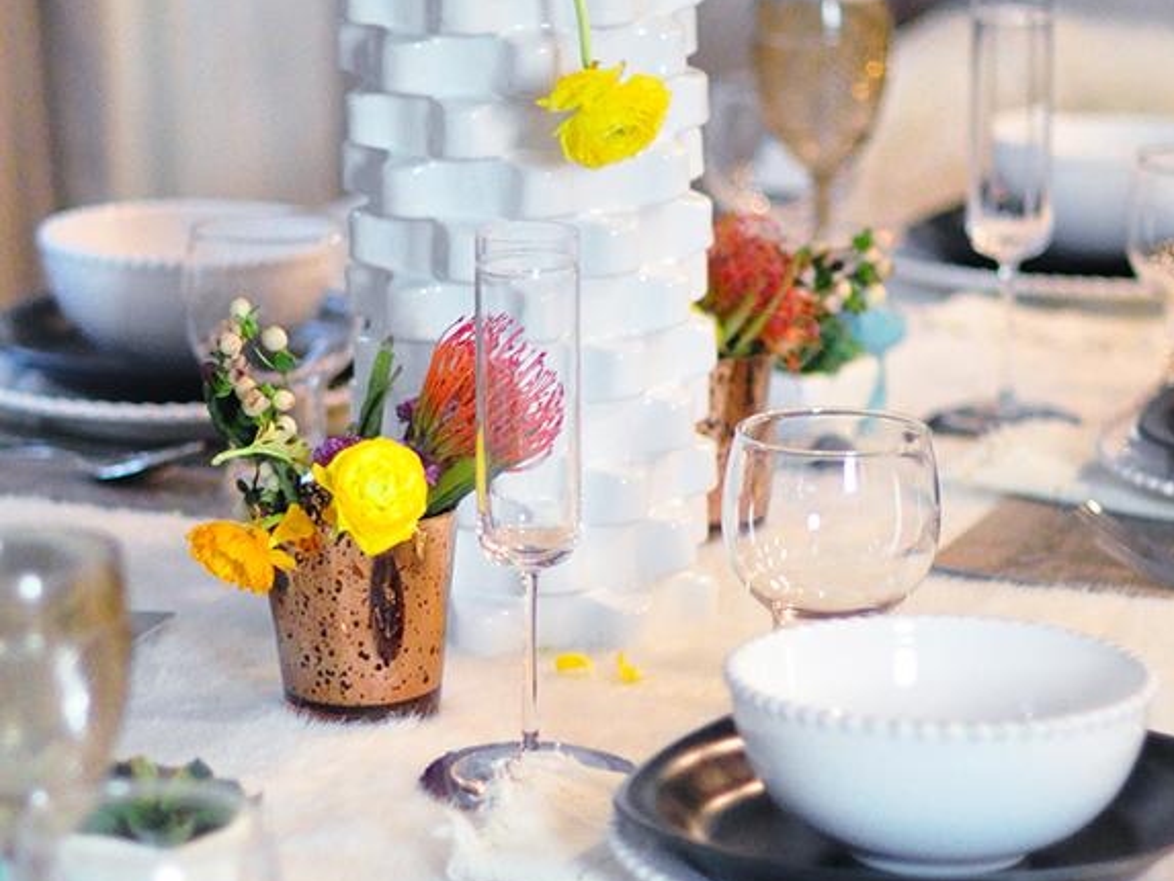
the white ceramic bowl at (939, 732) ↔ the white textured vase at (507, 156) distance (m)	0.5
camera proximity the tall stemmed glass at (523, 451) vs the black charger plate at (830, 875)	black charger plate
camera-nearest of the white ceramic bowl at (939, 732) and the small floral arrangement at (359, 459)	white ceramic bowl
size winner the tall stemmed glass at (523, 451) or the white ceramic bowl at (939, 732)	tall stemmed glass
